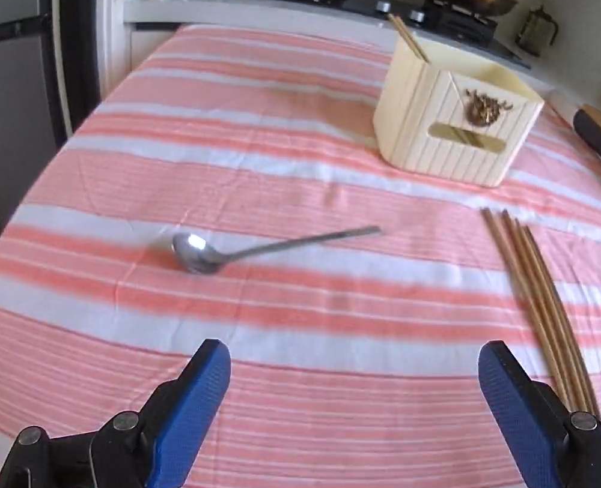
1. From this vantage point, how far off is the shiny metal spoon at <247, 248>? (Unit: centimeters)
around 28.7 centimetres
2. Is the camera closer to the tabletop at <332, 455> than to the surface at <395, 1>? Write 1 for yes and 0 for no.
1
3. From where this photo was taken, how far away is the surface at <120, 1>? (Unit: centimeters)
around 59.7 centimetres
